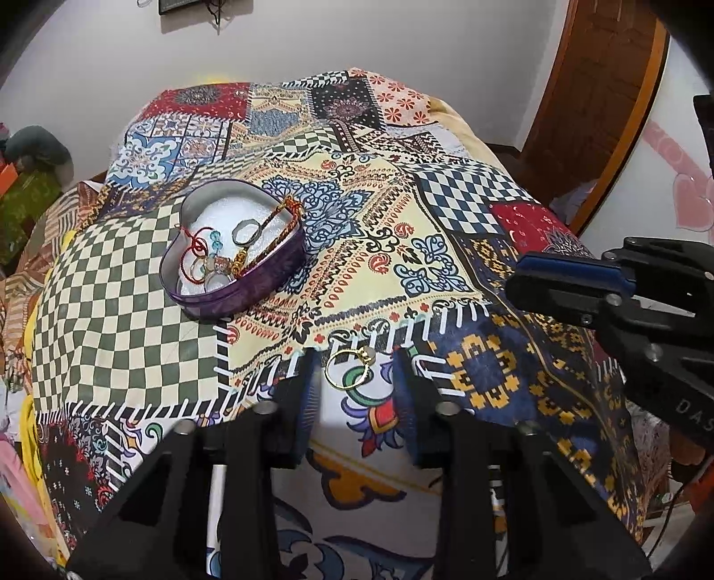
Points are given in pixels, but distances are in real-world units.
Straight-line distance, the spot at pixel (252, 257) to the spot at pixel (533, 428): 17 centimeters.
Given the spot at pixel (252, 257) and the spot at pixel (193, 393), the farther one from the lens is the spot at pixel (252, 257).
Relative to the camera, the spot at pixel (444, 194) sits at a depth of 24 centimeters.
